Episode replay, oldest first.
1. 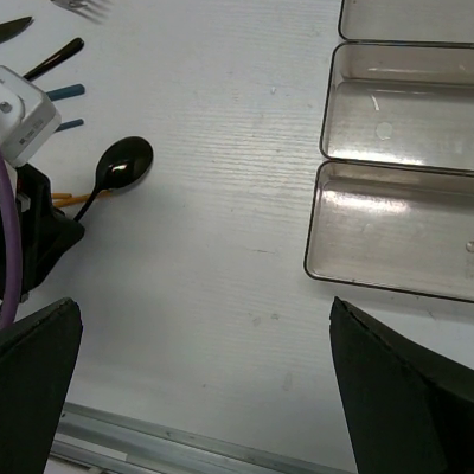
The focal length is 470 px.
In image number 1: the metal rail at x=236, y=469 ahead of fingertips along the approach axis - 0.8in.
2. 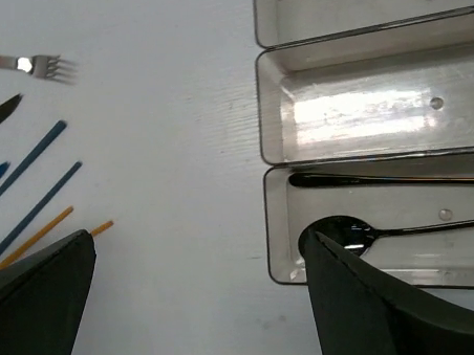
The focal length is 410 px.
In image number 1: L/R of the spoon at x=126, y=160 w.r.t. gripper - Left.
